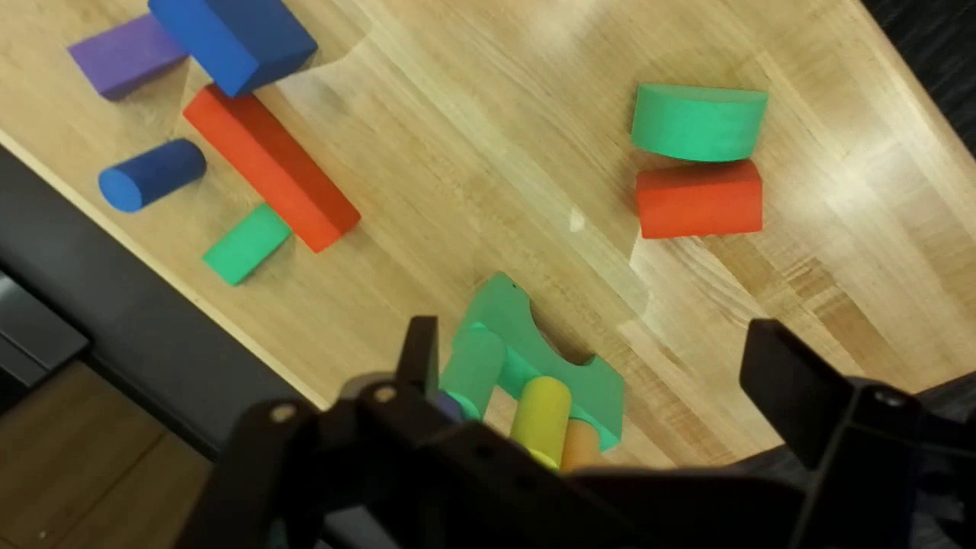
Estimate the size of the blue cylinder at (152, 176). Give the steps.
Actual span ≈ 8.7 cm
Opposite edges: (104, 197), (202, 155)
Apparent span = √((202 − 104)² + (197 − 155)²) = 107 px
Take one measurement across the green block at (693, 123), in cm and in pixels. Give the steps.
Actual span ≈ 7.7 cm
Opposite edges: (634, 119), (759, 128)
Apparent span = √((759 − 634)² + (128 − 119)²) = 125 px
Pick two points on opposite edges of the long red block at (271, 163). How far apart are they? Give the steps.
Actual span ≈ 5.0 cm
Opposite edges: (251, 183), (295, 141)
Apparent span = √((295 − 251)² + (183 − 141)²) = 61 px
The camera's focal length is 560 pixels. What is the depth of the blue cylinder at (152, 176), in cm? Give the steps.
Distance from the camera = focal length × actual span ÷ apparent span = 560 × 8.7 ÷ 107 = 45.5 cm
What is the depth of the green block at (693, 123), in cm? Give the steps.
Distance from the camera = focal length × actual span ÷ apparent span = 560 × 7.7 ÷ 125 = 34.5 cm
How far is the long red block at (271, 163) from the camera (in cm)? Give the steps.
Distance from the camera = focal length × actual span ÷ apparent span = 560 × 5.0 ÷ 61 = 45.9 cm
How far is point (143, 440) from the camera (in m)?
1.83
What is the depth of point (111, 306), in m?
1.78
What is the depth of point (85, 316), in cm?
183.0
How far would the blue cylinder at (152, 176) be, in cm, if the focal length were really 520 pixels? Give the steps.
Distance from the camera = focal length × actual span ÷ apparent span = 520 × 8.7 ÷ 107 = 42.3 cm
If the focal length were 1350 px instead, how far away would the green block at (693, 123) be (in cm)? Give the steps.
Distance from the camera = focal length × actual span ÷ apparent span = 1350 × 7.7 ÷ 125 = 83.2 cm
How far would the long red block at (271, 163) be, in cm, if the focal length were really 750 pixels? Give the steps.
Distance from the camera = focal length × actual span ÷ apparent span = 750 × 5.0 ÷ 61 = 61.5 cm
